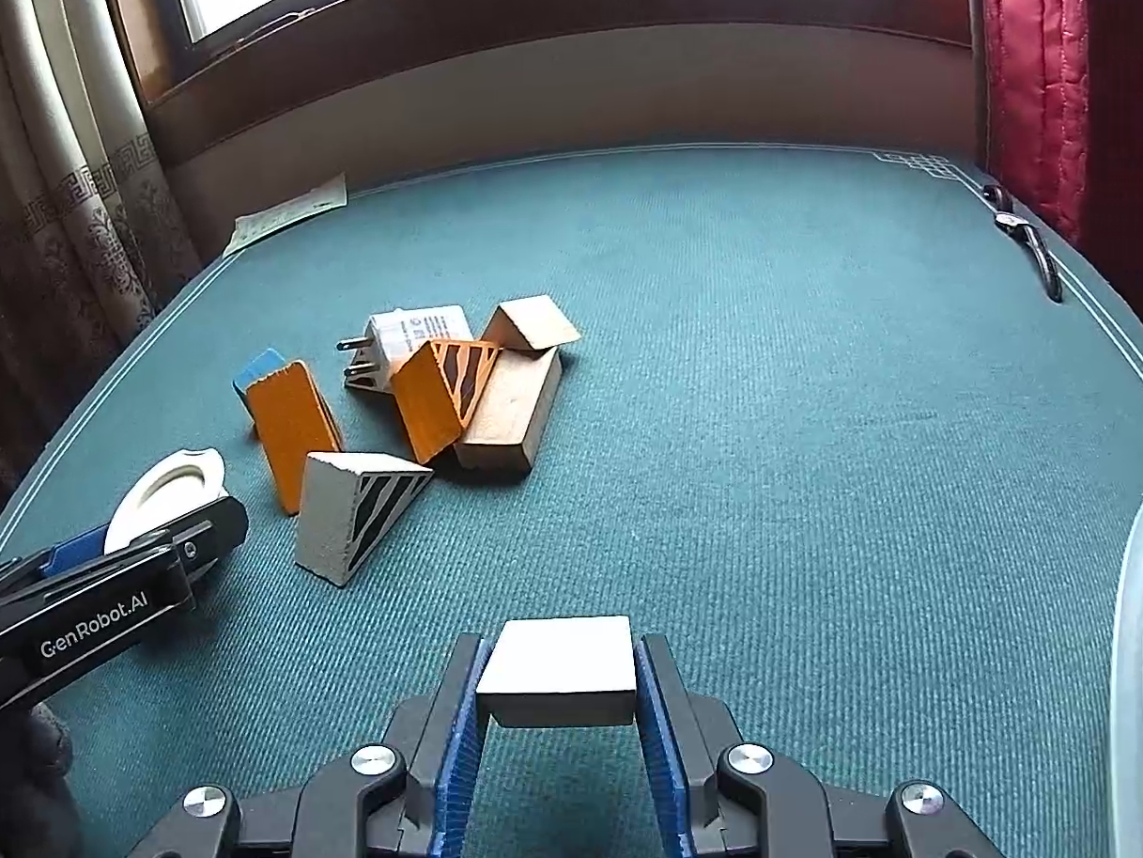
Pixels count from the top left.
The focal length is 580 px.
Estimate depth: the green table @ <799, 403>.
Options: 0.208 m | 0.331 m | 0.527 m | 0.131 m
0.208 m
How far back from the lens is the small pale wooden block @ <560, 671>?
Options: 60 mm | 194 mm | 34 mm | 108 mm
108 mm
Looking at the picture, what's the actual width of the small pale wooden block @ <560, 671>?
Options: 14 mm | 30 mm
30 mm
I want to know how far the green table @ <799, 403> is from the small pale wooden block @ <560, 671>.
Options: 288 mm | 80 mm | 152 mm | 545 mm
152 mm
